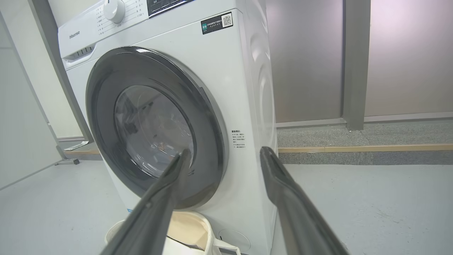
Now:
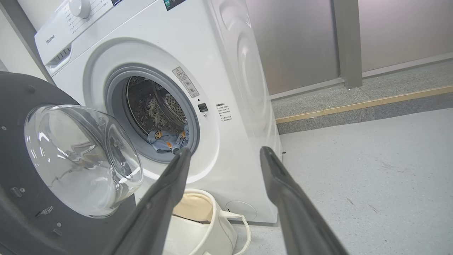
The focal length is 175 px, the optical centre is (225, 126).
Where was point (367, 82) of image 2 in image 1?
[367, 127]
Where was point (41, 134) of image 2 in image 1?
moved
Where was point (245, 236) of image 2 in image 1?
out of view
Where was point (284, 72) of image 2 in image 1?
[290, 104]
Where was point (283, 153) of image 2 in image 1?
hidden
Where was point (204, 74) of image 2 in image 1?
[225, 99]
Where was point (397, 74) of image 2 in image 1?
[396, 124]
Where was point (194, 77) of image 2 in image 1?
[214, 99]
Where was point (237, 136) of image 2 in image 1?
[246, 165]
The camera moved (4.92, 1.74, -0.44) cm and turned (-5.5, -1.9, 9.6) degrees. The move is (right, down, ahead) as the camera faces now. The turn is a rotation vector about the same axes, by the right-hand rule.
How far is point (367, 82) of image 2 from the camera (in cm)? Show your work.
In image 1: (367, 127)
Lens distortion: small
Corrected for the turn = (367, 127) rotated by (5.5, 1.9, -9.6) degrees = (375, 85)
Disparity in x = 375 - 367 = 8 px, too small to triangulate
Depth by eye ≈ 108.7 cm
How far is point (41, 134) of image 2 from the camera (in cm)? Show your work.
In image 1: it moved, so can't triangulate
Depth by eye ≈ 31.8 cm
